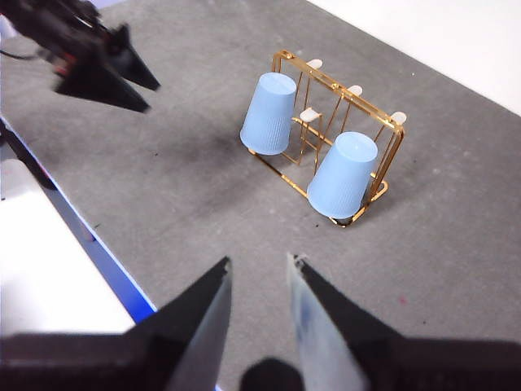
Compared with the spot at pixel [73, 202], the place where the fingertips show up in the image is lower.
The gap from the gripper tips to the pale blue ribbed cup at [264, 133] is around 44 cm.
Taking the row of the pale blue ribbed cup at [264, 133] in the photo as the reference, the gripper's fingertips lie below it.
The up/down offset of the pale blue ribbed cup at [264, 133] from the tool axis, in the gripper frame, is 4 cm down.
